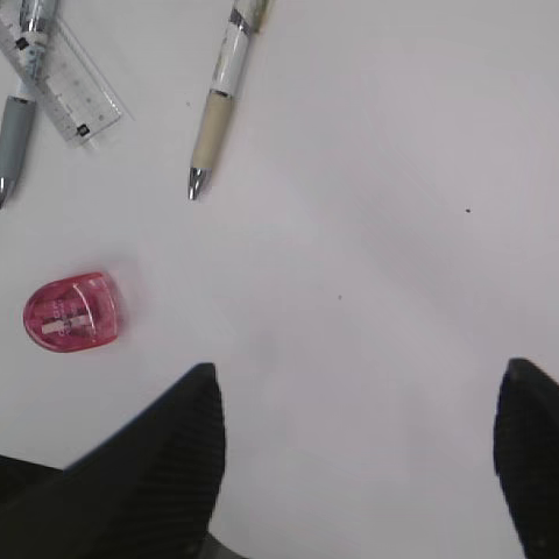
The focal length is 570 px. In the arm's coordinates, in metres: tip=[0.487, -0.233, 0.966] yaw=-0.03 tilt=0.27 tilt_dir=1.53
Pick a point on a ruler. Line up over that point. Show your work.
Ruler: pixel (72, 92)
Going straight down, the gripper lands at: (350, 254)
Gap right in the picture ≈ -0.137 m
Gap up in the picture ≈ 0.080 m
Picture right, in the arm's axes = (cos(yaw), sin(yaw)) = (cos(-0.03), sin(-0.03)) = (1.000, -0.030)
Picture up, in the arm's axes = (-sin(yaw), cos(yaw)) = (0.030, 1.000)
Move = gap right × picture right + gap up × picture up = -0.137 × (1.000, -0.030) + 0.080 × (0.030, 1.000) = (-0.135, 0.084) m
Goal = tip + move = (0.487, -0.233) + (-0.135, 0.084) = (0.352, -0.149) m
Length of the move = √((-0.135)² + 0.084²) = 0.159 m
Already lined up (within 0.02 m)? 0.159 ≥ 0.02, so no
